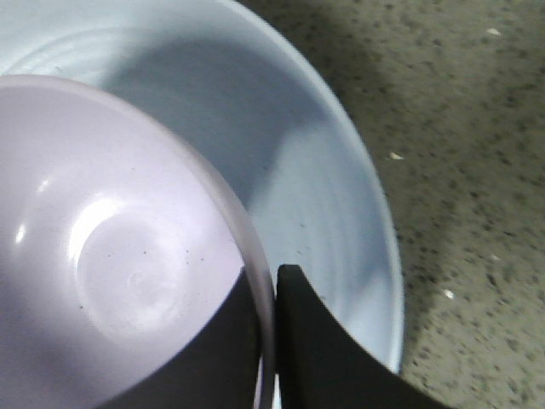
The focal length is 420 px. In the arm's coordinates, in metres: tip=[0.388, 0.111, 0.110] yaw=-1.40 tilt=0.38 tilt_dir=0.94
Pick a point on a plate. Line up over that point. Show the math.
Plate: pixel (203, 66)
Going straight down, the gripper lands at: (297, 262)
Offset right in the image ≈ -0.036 m
Offset up in the image ≈ 0.071 m
Image right, in the arm's axes = (cos(yaw), sin(yaw)) = (cos(-1.40), sin(-1.40)) = (0.170, -0.985)
Image up, in the arm's axes = (-sin(yaw), cos(yaw)) = (0.985, 0.170)
Move = offset right × image right + offset up × image up = -0.036 × (0.170, -0.985) + 0.071 × (0.985, 0.170) = (0.064, 0.048) m
New position = tip + move = (0.388, 0.111) + (0.064, 0.048) = (0.452, 0.159) m
Distance to move = √(0.064² + 0.048²) = 0.080 m
Lined up already (within 0.02 m)? 0.080 ≥ 0.02, so no
